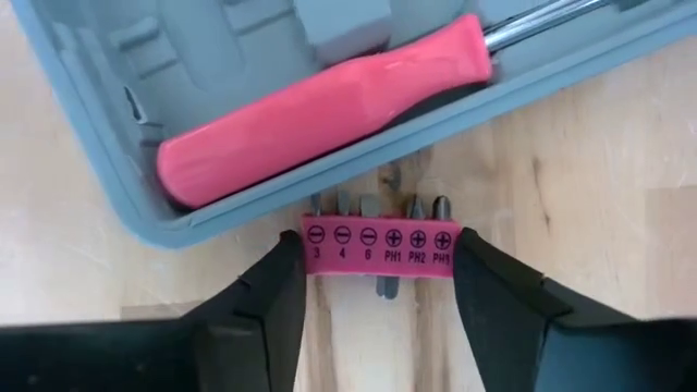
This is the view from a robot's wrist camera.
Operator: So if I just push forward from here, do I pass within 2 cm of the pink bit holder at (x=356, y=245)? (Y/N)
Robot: Y
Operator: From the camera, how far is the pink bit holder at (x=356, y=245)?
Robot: It's about 10.9 cm away.
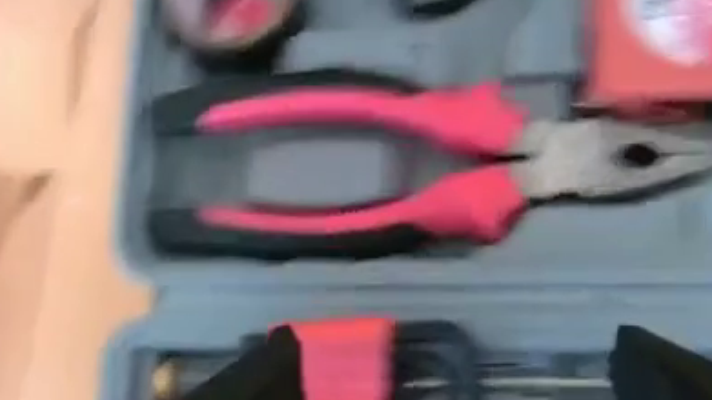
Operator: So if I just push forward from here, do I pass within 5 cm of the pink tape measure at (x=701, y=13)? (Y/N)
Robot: N
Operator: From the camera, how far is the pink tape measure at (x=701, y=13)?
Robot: It's about 17.6 cm away.
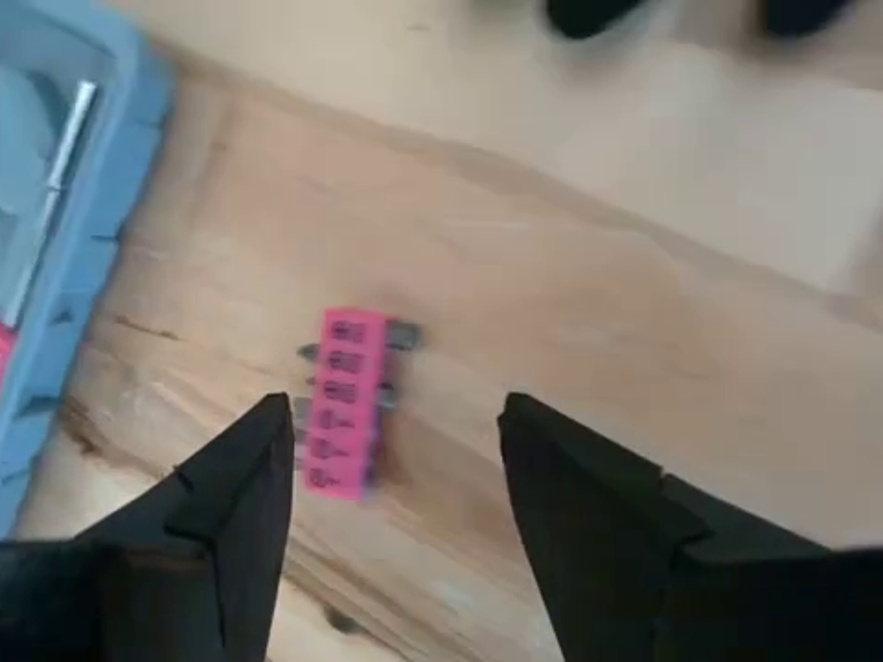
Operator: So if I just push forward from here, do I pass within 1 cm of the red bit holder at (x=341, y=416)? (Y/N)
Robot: N
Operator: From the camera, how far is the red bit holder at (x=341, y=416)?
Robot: It's about 15.6 cm away.
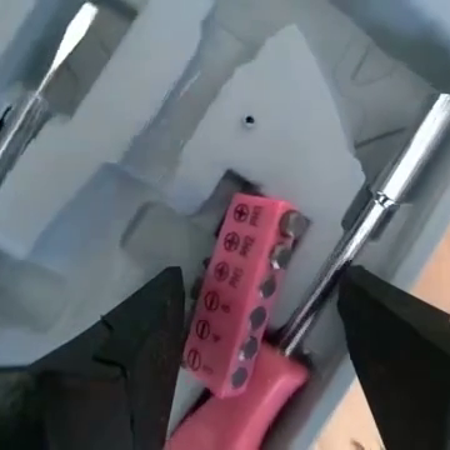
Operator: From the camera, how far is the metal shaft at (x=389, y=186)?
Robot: It's about 11.1 cm away.
